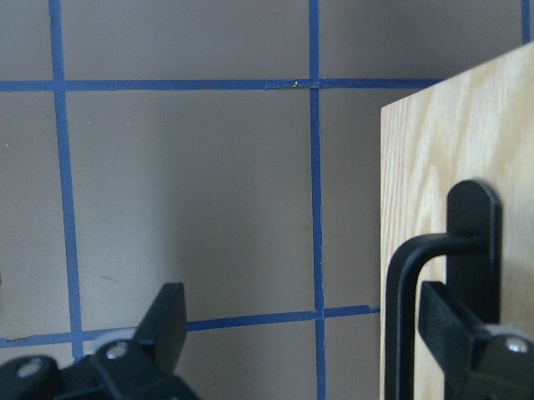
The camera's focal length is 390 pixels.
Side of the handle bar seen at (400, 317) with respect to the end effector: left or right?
Right.
